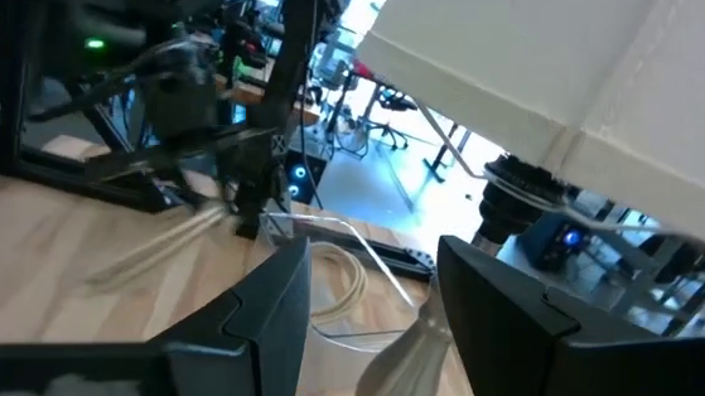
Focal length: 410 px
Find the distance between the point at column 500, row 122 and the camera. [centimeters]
13.8 centimeters
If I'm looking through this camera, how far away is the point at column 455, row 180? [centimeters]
462.9 centimeters
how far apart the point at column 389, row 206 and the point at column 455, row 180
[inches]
62.0 inches
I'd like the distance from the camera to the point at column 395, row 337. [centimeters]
59.7 centimeters
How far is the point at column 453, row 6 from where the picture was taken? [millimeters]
167 millimeters
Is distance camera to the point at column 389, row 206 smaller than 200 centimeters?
no
